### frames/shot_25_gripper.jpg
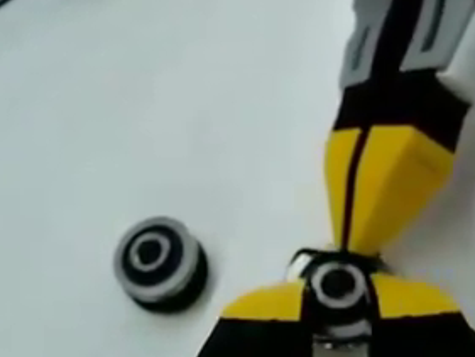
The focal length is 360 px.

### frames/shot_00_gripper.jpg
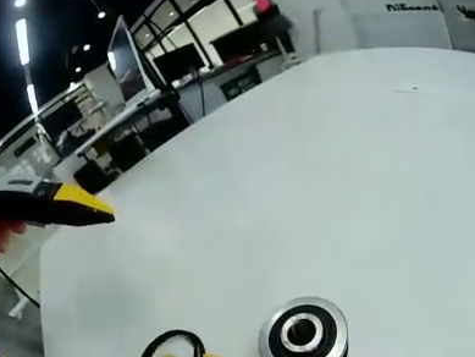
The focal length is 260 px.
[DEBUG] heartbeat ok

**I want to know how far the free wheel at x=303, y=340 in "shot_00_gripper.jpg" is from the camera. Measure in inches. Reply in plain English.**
The z-distance from the camera to the free wheel at x=303, y=340 in "shot_00_gripper.jpg" is 3.7 inches.

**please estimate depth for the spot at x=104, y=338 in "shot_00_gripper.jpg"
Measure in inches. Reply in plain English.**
The scene depth at the spot at x=104, y=338 in "shot_00_gripper.jpg" is 5.8 inches.

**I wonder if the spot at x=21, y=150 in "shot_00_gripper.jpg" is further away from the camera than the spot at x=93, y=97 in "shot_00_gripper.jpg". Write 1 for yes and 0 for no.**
0

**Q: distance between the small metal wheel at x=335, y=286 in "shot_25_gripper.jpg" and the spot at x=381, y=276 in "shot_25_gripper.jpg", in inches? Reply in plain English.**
The direct distance between the small metal wheel at x=335, y=286 in "shot_25_gripper.jpg" and the spot at x=381, y=276 in "shot_25_gripper.jpg" works out to 0.8 inches.

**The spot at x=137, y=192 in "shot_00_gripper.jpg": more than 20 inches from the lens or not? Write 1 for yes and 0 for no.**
0

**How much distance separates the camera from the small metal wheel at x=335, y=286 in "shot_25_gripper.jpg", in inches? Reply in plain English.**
The small metal wheel at x=335, y=286 in "shot_25_gripper.jpg" is at a depth of 4.9 inches.

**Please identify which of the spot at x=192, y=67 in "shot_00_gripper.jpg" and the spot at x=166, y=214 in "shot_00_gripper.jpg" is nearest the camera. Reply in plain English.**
Of the spot at x=192, y=67 in "shot_00_gripper.jpg" and the spot at x=166, y=214 in "shot_00_gripper.jpg", the camera is closer to the spot at x=166, y=214 in "shot_00_gripper.jpg".

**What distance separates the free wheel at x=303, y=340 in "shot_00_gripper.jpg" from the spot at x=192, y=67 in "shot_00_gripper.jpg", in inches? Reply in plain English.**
The direct distance between the free wheel at x=303, y=340 in "shot_00_gripper.jpg" and the spot at x=192, y=67 in "shot_00_gripper.jpg" works out to 106.4 inches.

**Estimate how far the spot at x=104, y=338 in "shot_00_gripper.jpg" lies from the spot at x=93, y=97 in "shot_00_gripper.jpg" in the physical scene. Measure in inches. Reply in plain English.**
In the real scene, the spot at x=93, y=97 in "shot_00_gripper.jpg" and the spot at x=104, y=338 in "shot_00_gripper.jpg" are separated by 182.5 inches, point to point.

